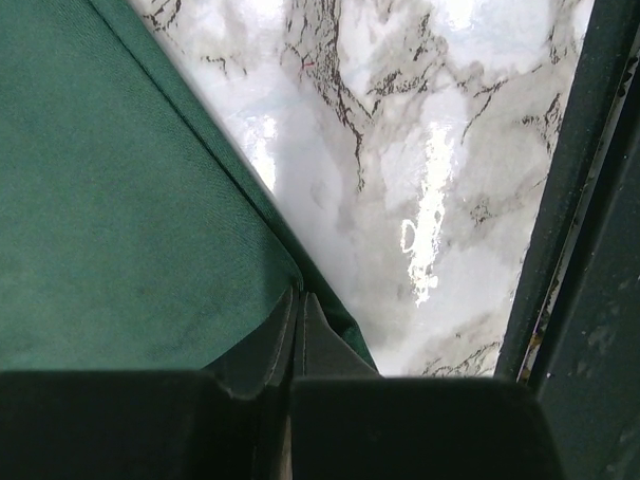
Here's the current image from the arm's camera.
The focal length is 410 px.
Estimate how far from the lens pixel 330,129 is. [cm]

About 13.3cm from the camera.

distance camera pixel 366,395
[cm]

About 3.3cm from the camera.

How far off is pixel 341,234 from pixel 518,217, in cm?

6.1cm

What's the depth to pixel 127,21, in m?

0.121m.

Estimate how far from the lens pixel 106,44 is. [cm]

I'd say 12.2cm.

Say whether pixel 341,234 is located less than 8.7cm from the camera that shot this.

No.

